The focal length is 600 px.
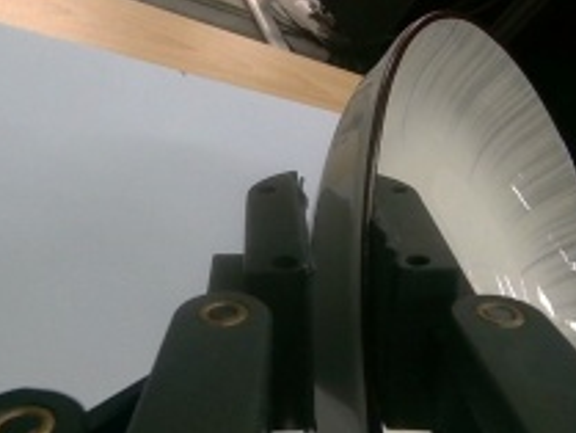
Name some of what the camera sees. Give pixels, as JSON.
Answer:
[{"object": "plate", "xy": [489, 199]}]

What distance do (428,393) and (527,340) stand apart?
0.019 metres

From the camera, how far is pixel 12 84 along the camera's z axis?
287mm

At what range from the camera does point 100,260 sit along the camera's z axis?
25.0cm

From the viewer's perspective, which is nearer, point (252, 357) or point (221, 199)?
point (252, 357)

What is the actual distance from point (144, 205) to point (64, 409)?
23.2 centimetres

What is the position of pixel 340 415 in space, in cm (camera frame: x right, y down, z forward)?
(0.8, 2.9, 8.6)

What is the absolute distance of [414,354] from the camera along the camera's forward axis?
0.085 meters

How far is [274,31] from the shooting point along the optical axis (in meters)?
1.995

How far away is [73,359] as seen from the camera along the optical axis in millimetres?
215

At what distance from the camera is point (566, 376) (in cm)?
6.5

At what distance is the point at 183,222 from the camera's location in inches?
11.54

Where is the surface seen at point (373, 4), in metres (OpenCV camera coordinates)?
(0.270, -0.667, 1.910)

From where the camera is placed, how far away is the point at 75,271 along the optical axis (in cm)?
24.0

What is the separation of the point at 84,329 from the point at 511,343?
0.617ft

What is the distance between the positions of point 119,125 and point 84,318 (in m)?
0.121

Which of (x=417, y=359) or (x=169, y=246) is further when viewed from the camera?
(x=169, y=246)

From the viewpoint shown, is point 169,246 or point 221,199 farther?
point 221,199
